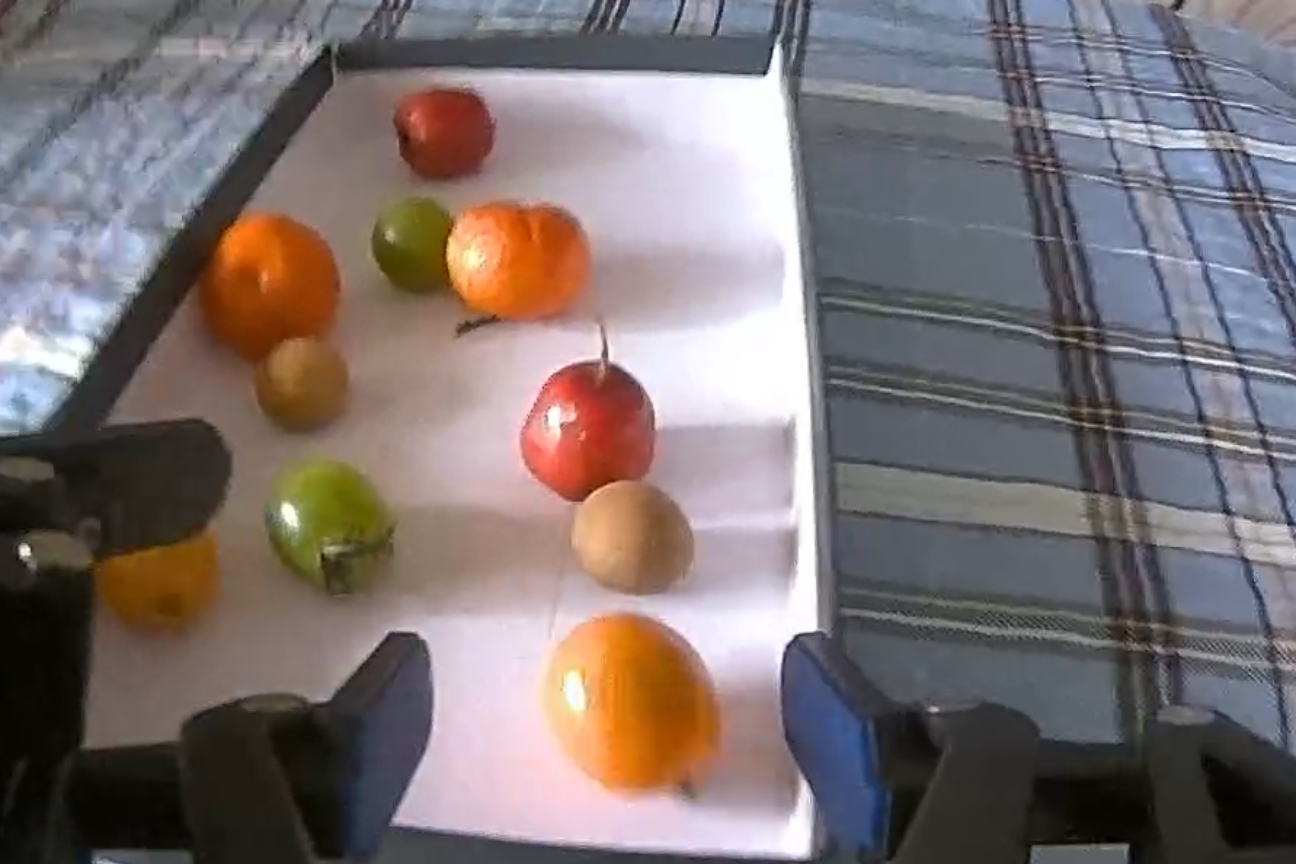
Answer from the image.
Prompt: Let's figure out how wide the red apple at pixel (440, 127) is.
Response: 3.4 centimeters

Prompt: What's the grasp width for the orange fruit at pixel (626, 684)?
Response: 3.5 centimeters

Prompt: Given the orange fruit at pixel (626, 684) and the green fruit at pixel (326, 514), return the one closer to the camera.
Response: the orange fruit

